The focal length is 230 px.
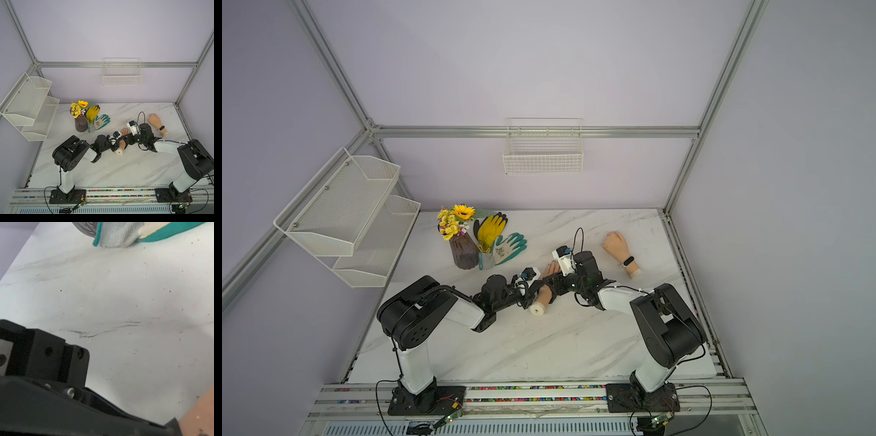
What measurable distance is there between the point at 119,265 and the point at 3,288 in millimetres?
357

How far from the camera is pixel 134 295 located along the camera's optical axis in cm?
26.3

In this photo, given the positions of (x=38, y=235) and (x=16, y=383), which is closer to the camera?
(x=16, y=383)

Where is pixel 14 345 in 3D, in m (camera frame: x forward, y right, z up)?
(0.152, -0.051, -0.008)

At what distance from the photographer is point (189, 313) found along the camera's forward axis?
0.200 metres

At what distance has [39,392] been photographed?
4.66 inches

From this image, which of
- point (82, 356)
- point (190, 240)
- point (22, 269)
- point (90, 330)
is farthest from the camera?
point (22, 269)

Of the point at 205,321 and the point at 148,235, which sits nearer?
the point at 205,321

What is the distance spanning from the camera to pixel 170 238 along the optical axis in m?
0.254

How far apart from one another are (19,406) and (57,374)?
0.050 metres

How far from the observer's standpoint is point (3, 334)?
0.479 ft

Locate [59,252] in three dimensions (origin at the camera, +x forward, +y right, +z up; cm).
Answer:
(44.7, -8.0, 12.9)

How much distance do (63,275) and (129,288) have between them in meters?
0.163

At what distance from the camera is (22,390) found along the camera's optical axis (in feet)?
0.393

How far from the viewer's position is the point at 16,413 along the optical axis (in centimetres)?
11.7

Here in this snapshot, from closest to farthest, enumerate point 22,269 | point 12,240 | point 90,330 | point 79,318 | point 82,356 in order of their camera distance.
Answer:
point 82,356
point 90,330
point 79,318
point 22,269
point 12,240

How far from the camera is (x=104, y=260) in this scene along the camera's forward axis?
33.3 cm

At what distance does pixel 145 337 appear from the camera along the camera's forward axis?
22.9 centimetres

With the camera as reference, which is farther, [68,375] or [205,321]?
[205,321]

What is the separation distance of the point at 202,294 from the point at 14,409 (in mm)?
161

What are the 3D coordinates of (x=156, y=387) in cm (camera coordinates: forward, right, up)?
(20.0, 4.4, -4.7)

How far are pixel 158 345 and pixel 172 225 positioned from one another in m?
0.126

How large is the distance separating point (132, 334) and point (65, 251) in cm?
25.3
